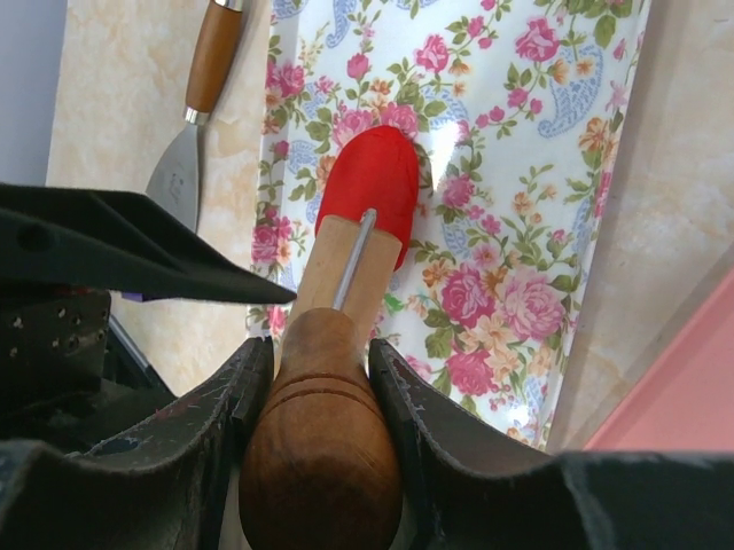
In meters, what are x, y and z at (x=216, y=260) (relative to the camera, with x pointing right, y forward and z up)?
(-0.054, 0.175, 0.005)

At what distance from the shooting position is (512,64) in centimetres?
23.8

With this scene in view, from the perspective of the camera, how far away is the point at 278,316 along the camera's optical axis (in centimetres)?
35.4

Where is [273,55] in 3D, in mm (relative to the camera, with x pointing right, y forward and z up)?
(-63, 327, 146)

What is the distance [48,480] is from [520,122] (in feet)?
0.794

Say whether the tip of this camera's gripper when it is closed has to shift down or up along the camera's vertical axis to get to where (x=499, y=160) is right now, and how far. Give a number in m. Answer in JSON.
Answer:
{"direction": "up", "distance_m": 0.077}

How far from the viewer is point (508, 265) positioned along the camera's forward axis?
0.815 ft

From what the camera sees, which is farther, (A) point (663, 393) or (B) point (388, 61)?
(B) point (388, 61)

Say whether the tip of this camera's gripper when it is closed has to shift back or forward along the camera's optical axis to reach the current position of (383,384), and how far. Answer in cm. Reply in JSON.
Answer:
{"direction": "back", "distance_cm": 4.1}

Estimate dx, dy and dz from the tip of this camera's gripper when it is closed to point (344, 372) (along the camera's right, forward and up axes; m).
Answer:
(0.009, -0.038, 0.000)

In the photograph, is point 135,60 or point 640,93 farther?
point 135,60

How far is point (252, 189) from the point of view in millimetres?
361

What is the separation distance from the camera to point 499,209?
0.814 ft

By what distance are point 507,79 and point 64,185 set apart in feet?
1.751

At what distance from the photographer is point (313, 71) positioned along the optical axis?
314mm

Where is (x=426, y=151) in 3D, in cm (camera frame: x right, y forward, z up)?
(3.1, 26.9, 6.6)

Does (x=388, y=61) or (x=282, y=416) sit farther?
(x=388, y=61)

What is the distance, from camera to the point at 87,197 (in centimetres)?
16.2

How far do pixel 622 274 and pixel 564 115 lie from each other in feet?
0.244

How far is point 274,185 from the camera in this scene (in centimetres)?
33.9

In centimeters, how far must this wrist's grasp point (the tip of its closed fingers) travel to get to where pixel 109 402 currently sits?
9.3

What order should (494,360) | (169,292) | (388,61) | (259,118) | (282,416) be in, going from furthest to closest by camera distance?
(259,118)
(388,61)
(494,360)
(169,292)
(282,416)

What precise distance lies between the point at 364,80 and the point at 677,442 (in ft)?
0.779

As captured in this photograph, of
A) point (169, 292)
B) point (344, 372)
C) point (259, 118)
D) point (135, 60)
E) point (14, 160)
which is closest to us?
point (344, 372)

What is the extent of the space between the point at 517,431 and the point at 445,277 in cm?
8.6

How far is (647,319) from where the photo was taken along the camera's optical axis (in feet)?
0.708

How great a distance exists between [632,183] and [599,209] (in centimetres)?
1.7
